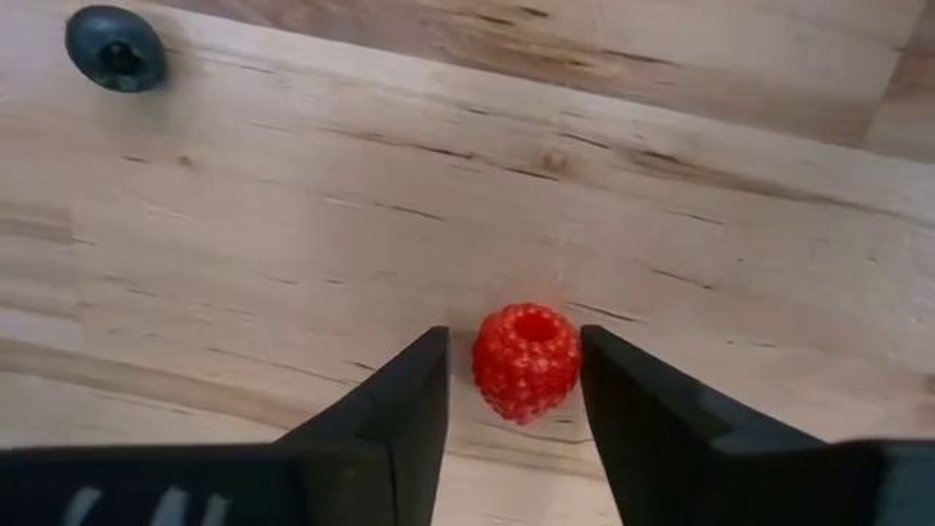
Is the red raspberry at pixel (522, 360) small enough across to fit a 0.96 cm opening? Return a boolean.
false

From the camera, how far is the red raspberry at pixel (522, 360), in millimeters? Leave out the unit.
95

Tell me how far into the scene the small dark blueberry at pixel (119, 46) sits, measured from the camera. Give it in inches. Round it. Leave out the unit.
3

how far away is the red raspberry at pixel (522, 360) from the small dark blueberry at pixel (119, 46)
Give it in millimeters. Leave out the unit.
97

